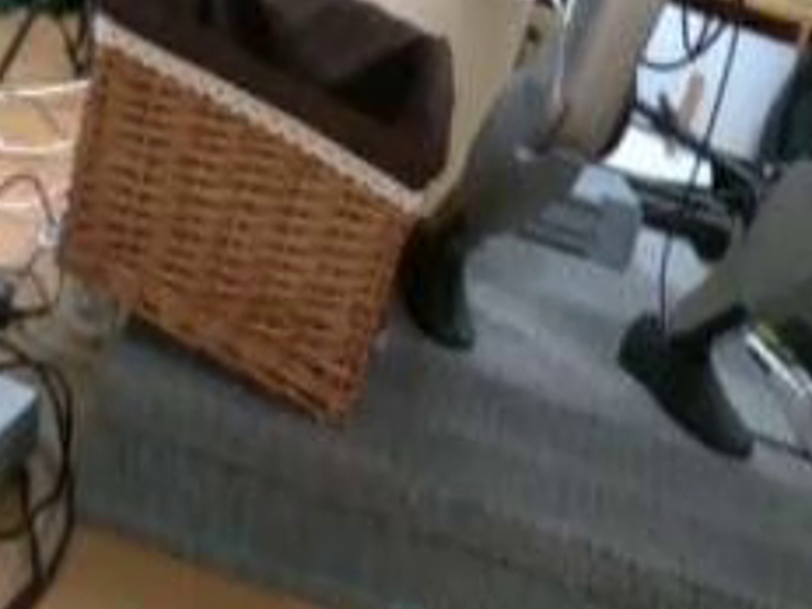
Query: Roughly how long would you say the wicker basket at pixel (229, 225) is?
Result: About 0.29 m
Query: what depth is the wicker basket at pixel (229, 225) at
Result: About 1.01 m
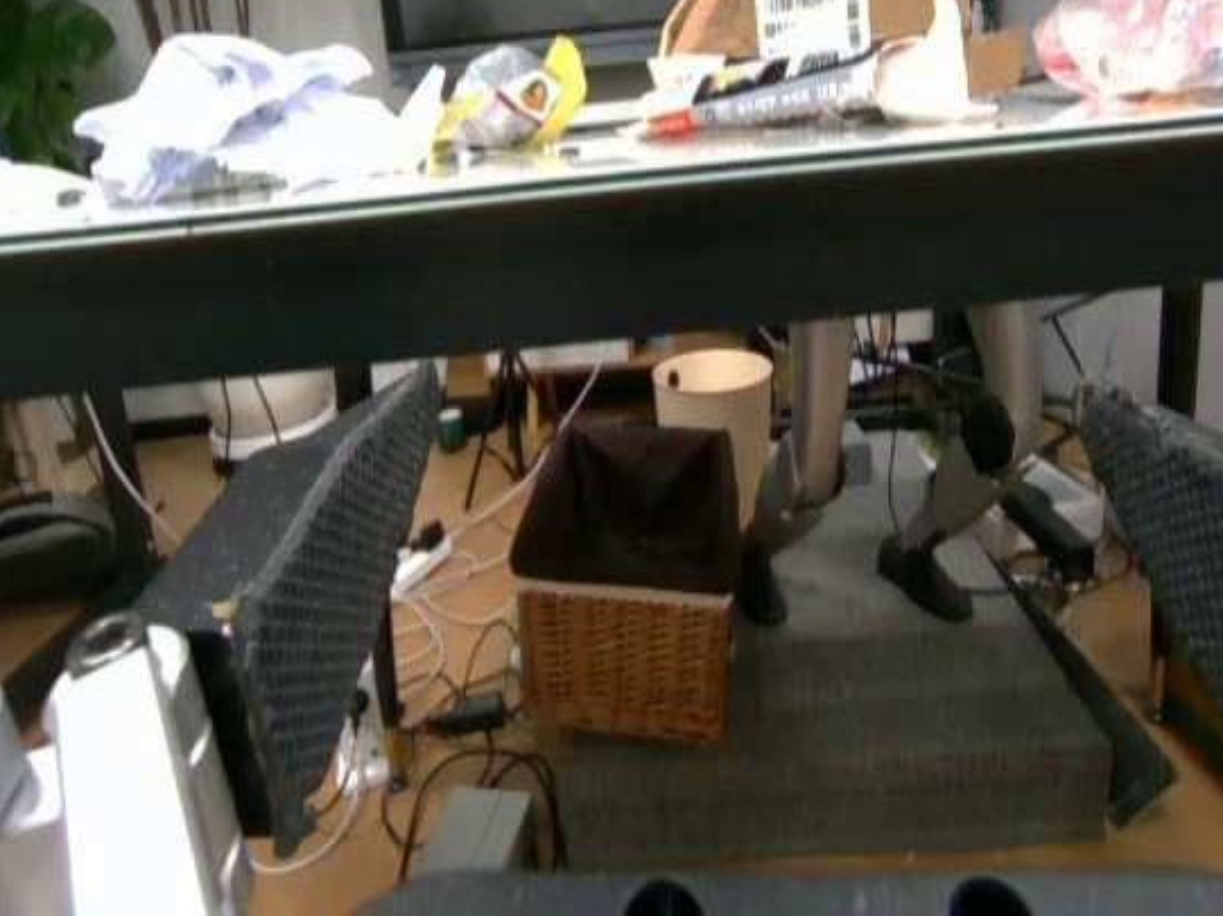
Query: what depth is the wicker basket at pixel (620, 661) at
Result: About 1.04 m
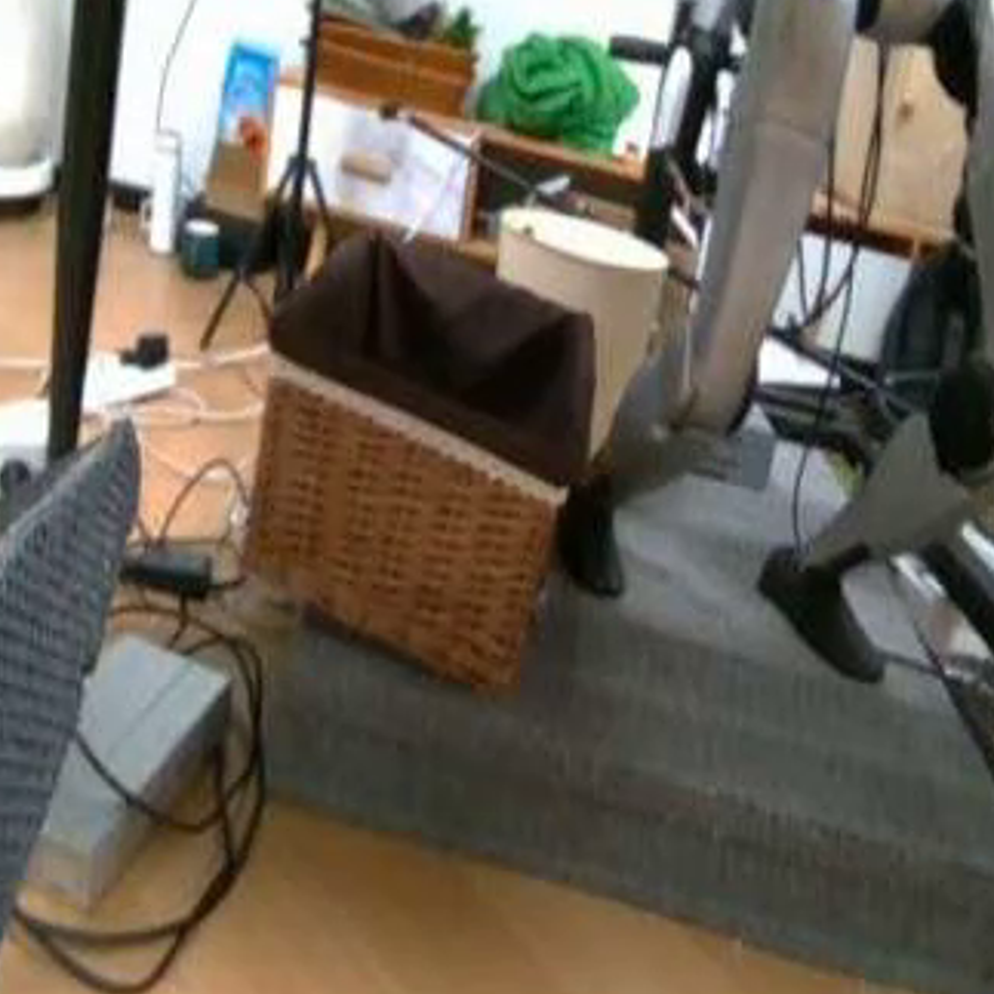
Query: what depth is the wicker basket at pixel (404, 530) at
Result: About 0.99 m
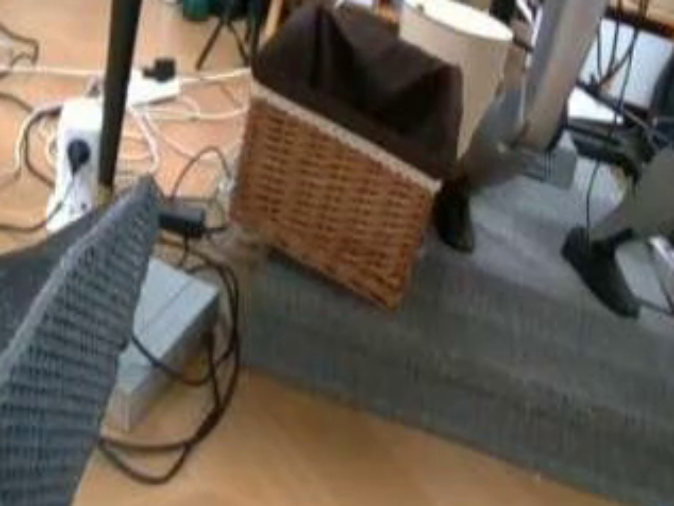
Query: what depth is the wicker basket at pixel (337, 203) at
Result: About 1.05 m
